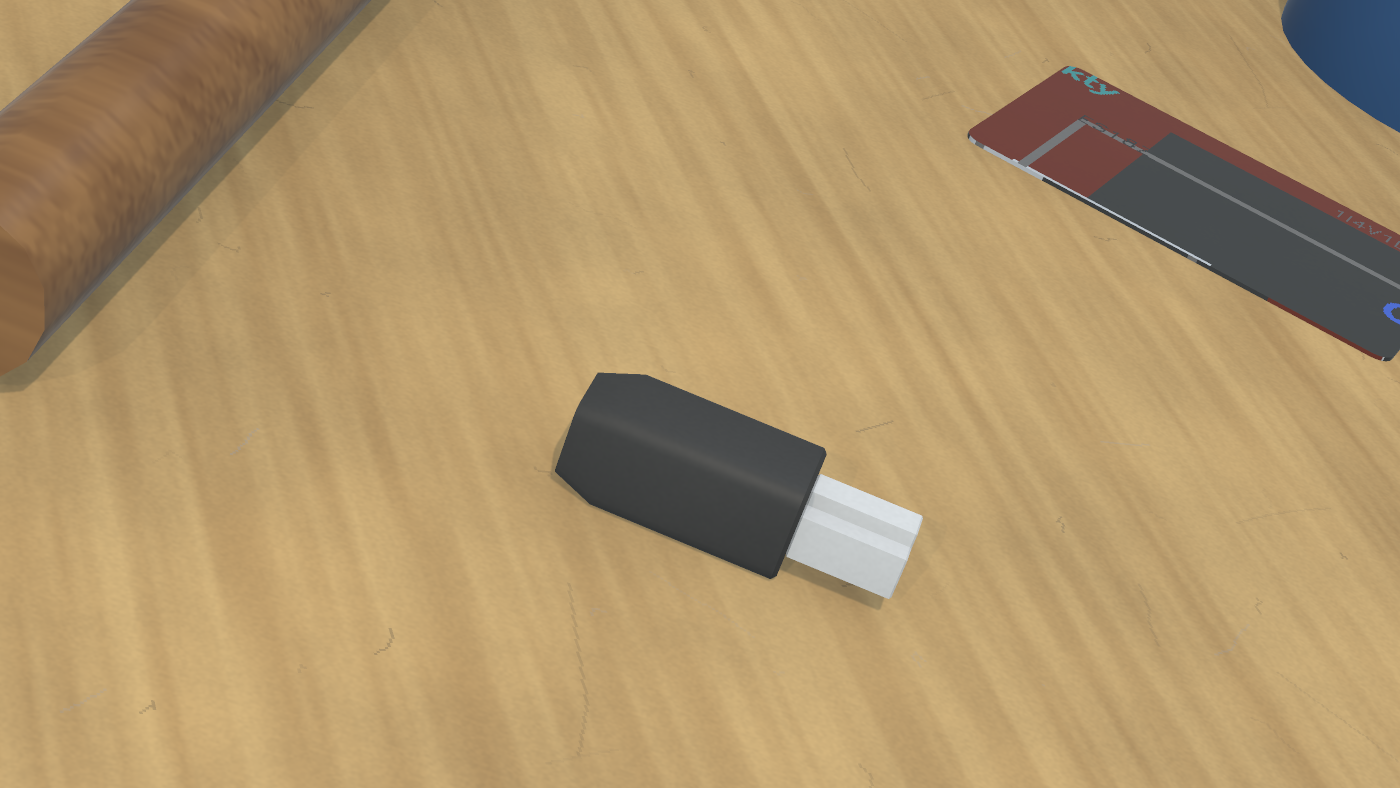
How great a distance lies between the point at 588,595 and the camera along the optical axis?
0.352 meters

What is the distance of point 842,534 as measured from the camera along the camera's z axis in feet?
1.190

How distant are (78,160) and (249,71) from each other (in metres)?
0.050

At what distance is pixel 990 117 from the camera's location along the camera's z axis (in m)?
0.514

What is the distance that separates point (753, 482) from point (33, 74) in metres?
0.136

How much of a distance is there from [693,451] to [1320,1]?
10.98 inches

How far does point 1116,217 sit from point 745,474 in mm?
157

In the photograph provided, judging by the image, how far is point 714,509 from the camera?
363 mm

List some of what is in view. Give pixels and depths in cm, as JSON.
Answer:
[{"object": "plug", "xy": [728, 484], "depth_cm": 36.1}]

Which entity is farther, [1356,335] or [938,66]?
[938,66]

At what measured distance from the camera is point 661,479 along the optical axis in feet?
1.191

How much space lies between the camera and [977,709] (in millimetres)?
358

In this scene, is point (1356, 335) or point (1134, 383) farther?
point (1356, 335)

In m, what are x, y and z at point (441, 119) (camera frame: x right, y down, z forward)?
(-0.042, -0.044, 0.448)

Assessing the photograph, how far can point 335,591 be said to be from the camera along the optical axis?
0.337 m

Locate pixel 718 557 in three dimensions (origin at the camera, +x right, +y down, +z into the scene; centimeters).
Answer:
(0.2, 2.2, 36.8)

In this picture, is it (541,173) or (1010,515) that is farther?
(541,173)

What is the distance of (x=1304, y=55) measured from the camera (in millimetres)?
592
